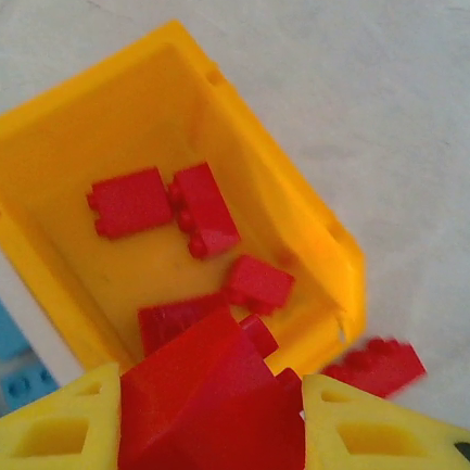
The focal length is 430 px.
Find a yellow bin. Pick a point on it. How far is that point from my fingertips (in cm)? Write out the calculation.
Where the fingertips would meet: pixel (217, 398), depth ≈ 9.3 cm
Yellow bin: pixel (156, 104), depth ≈ 23.4 cm
Forward = object depth − fingertip depth = 23.4 − 9.3 = 14.1 cm
Right of the fingertips ≈ -3.2 cm
Down from the fingertips ≈ -10.8 cm
Straight-line distance = √(forward² + right² + down²) = √(14.1² + (-3.2)² + (-10.8)²) = 18.0 cm
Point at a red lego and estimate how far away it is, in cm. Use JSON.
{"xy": [383, 368], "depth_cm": 22.4}
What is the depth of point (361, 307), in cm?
21.1
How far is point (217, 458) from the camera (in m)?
0.074
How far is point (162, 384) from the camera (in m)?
0.081
